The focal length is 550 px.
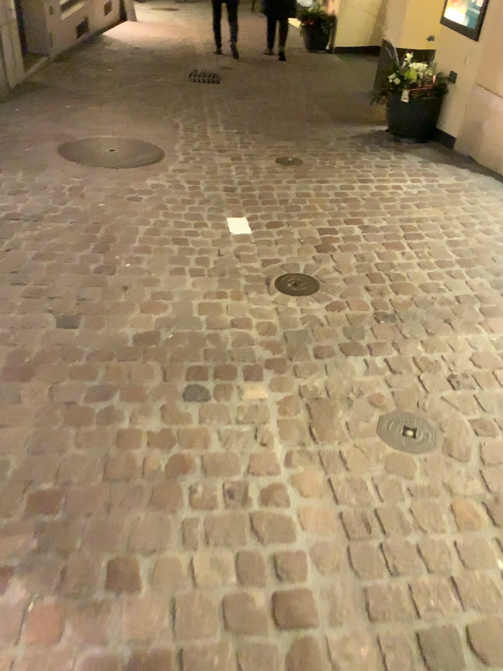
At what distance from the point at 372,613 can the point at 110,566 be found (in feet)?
2.02

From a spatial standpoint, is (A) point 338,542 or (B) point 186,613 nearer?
(B) point 186,613

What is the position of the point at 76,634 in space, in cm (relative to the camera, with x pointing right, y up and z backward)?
(-37, -65, -118)

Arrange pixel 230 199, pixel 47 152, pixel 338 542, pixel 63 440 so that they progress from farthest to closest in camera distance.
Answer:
pixel 47 152
pixel 230 199
pixel 63 440
pixel 338 542

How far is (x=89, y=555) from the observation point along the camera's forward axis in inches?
52.2

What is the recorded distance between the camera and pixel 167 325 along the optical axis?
7.12 feet

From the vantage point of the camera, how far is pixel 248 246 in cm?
280

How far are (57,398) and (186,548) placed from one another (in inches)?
27.4

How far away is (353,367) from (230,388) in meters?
0.47

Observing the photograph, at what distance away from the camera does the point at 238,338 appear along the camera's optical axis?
2137mm

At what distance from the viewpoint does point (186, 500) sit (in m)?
1.48

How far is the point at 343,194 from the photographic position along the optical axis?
11.4 ft

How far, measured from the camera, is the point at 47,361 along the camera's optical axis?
6.34ft

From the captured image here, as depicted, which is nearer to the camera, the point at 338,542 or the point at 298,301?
the point at 338,542

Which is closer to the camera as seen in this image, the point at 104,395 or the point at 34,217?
the point at 104,395

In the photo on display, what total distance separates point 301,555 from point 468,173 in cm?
341

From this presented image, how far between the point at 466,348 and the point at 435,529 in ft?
2.90

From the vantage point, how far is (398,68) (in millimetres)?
4438

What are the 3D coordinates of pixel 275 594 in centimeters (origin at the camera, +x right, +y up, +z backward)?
(6, -62, -128)

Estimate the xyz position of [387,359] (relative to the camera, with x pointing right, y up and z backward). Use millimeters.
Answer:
(511, -115, -2062)

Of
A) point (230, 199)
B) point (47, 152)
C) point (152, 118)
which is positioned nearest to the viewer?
point (230, 199)

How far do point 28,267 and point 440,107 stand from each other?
3583 mm

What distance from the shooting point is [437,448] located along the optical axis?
5.59 feet
